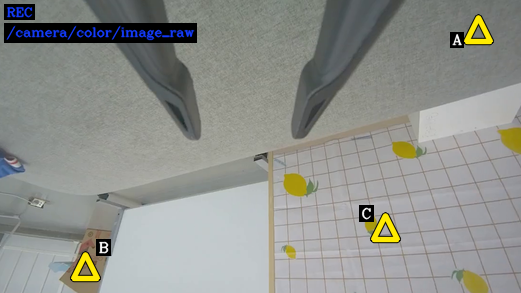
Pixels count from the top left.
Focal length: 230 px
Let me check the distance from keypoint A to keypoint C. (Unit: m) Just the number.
0.515
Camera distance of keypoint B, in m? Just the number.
1.963
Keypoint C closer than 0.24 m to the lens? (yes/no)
No.
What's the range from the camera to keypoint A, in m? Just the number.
0.149
